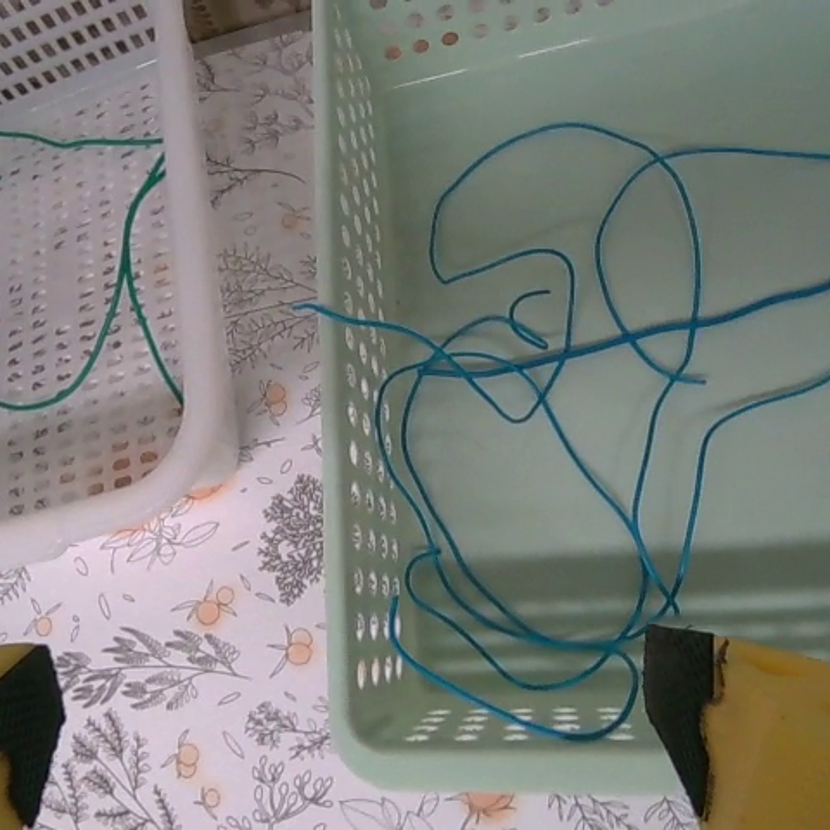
Q1. On the wrist camera, does the arm need to shift up or down to be pointed dead at the pale green basket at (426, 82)?
A. down B. up
A1. B.

Q2. What left-right shift would put the TCP in line with the pale green basket?
A. 4 cm to the right B. 4 cm to the left
A2. A.

Q3. if the hand moves 65 cm straight ahead, does it still fall short of the pale green basket
A. Yes B. No
A3. B.

